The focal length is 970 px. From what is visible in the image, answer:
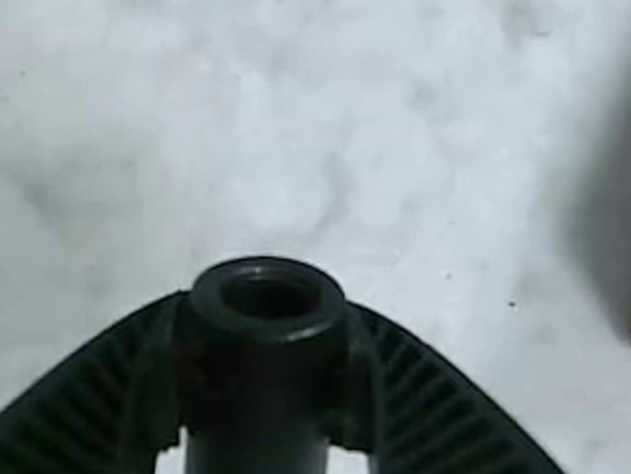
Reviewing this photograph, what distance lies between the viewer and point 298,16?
0.654ft

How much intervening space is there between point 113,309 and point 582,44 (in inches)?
4.48

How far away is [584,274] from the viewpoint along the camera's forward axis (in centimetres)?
19.6

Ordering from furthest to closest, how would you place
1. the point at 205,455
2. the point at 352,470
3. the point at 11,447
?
the point at 352,470
the point at 205,455
the point at 11,447

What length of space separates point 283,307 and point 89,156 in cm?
7.1

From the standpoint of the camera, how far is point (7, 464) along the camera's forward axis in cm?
9.9

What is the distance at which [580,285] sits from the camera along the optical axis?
0.641 ft

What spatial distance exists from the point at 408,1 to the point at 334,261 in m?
0.060

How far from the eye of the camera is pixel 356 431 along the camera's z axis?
4.74 inches

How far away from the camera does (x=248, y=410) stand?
12.0 cm

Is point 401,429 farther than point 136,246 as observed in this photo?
No

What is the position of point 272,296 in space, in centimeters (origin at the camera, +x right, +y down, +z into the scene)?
(-0.6, 0.8, 13.0)

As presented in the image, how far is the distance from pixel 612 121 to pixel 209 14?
8.8 cm

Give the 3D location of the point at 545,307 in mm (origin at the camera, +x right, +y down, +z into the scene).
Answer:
(46, 14, 193)

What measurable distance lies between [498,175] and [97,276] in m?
0.082

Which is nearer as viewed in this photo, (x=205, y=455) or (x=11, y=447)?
(x=11, y=447)

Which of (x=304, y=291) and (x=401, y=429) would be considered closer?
(x=401, y=429)

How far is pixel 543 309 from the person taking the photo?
0.193 meters

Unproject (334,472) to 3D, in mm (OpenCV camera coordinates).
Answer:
(4, 43, 179)

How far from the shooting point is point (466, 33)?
0.673ft

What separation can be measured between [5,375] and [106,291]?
2.3 centimetres

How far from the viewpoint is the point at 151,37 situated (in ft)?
0.633

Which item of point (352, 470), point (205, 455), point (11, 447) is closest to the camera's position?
point (11, 447)
